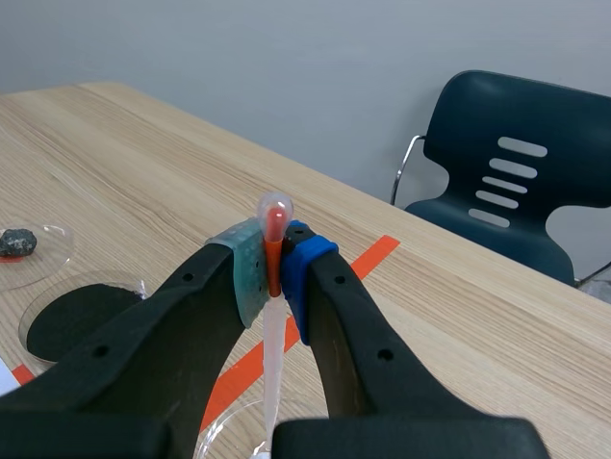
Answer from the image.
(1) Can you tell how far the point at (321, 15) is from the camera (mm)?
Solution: 886 mm.
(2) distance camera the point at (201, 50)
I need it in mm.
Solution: About 957 mm from the camera.
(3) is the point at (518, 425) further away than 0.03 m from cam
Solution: yes
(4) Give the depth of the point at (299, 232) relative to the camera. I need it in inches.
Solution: Around 4.2 in.
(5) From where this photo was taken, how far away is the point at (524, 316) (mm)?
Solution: About 335 mm from the camera.
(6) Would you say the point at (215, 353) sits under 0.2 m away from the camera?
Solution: yes
